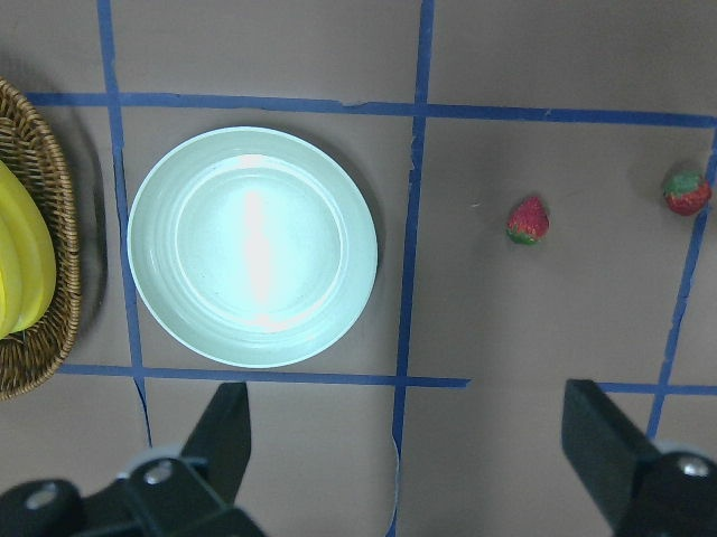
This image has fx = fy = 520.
[request] Tell me the sideways distance I'd have to cover to line up with the plate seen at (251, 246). Use millimeters. Roughly is fine. Reply in plain English.
[reply] Just about 112 mm left.
[request] What's the approach-axis offset to the plate from the fingertips? Use millimeters. Roughly is fine. Reply in plain English.
[reply] 274 mm in the pointing direction.
